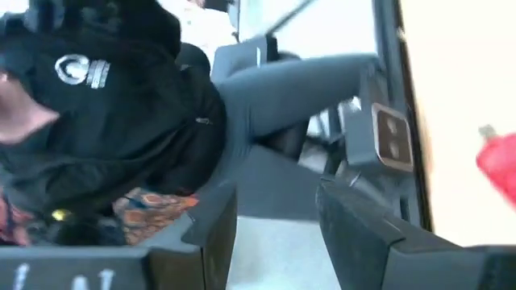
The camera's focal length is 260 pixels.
(1) How far ahead of your fingertips is the pepper seen at (499, 164), counting only the way the gripper faces?
Solution: 4.0 centimeters
(2) Is the target, the pepper seen at (499, 164), left or right of where the fingers are?
Solution: right
